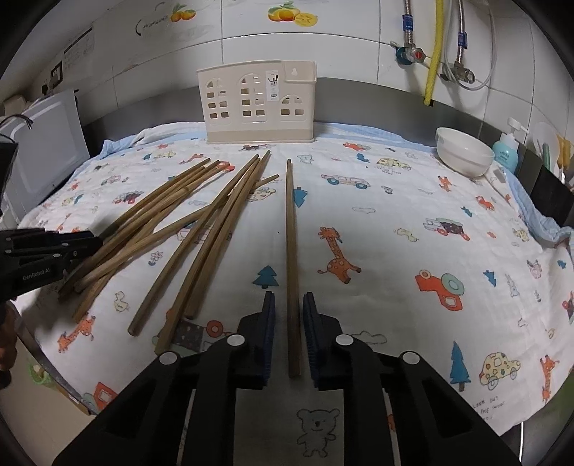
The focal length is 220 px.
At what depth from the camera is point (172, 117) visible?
1.324ft

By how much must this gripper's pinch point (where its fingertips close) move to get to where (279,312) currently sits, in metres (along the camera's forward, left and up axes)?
(-0.003, 0.005, -0.004)

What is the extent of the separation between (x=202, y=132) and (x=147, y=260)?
356mm

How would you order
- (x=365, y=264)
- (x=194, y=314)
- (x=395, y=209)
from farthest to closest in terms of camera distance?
(x=395, y=209)
(x=365, y=264)
(x=194, y=314)

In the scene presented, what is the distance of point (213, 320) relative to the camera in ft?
0.398

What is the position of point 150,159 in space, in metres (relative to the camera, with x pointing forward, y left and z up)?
(0.327, 0.249, 0.155)

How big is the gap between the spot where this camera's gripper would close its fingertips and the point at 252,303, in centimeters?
2.2

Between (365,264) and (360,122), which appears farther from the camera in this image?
(360,122)

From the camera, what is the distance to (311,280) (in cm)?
14.3

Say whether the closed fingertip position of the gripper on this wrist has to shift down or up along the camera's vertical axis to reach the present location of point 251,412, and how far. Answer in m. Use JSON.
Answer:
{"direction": "down", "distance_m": 0.045}

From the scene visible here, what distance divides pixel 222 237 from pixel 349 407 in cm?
14.4

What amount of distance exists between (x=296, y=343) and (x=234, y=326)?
0.121 ft

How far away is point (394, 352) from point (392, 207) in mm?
148

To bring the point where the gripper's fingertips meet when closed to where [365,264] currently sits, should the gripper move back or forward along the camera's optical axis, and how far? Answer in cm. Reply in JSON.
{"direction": "forward", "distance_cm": 2.2}

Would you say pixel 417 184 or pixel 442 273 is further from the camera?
pixel 417 184

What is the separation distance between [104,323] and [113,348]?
0.024m

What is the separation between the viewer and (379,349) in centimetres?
10.6

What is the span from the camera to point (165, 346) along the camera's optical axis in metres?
0.105

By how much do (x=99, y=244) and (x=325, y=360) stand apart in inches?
8.97

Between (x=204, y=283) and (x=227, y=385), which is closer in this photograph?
(x=227, y=385)

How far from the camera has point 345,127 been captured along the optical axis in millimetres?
400

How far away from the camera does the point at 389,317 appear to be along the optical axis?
0.396 feet

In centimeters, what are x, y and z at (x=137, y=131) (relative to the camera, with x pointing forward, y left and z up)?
(42.0, 38.5, 29.2)

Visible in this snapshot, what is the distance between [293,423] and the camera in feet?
0.260

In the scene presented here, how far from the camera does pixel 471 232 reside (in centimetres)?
17.7

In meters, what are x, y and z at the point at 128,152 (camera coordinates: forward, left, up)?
(0.389, 0.371, 0.215)

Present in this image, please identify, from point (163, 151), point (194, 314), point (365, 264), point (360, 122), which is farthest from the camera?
point (360, 122)
